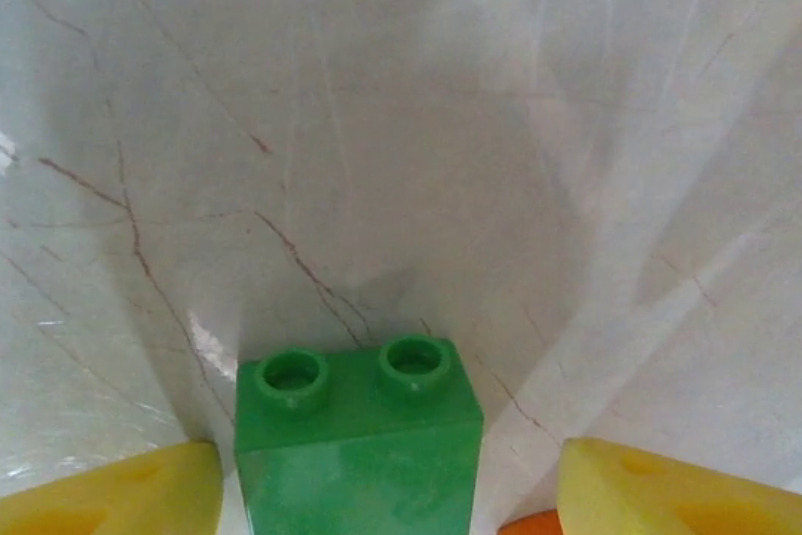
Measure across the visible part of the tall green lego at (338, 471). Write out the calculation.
Real size: about 3.1 cm
Edge pixels: (241, 482), (477, 456)
Size in the image = sqrt((477 - 241)^2 + (482 - 456)^2) = 237 px
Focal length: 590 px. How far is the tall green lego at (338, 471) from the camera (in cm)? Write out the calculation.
Depth = focal length * real size / size in the image = 590 * 3.1 / 237 = 7.7 cm
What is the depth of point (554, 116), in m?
0.071
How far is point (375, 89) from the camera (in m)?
0.065
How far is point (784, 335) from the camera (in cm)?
10.0
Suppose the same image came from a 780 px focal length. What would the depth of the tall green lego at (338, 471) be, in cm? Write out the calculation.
Depth = focal length * real size / size in the image = 780 * 3.1 / 237 = 10.2 cm
